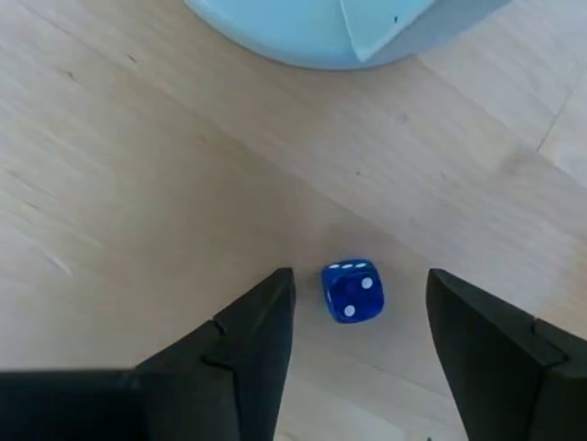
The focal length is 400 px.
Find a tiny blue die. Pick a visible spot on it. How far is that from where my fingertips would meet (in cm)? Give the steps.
Where the fingertips would meet: pixel (366, 286), depth ≈ 10.9 cm
Tiny blue die: pixel (354, 292), depth ≈ 10.9 cm
Ahead = object depth − fingertip depth = 10.9 − 10.9 = 0.0 cm
Right of the fingertips ≈ -0.3 cm
Down from the fingertips ≈ 0.1 cm
Total distance = √(ahead² + right² + down²) = √(0.0² + (-0.3)² + 0.1²) = 0.3 cm
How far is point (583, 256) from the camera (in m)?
0.129
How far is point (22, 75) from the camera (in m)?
0.094
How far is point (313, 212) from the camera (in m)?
0.110
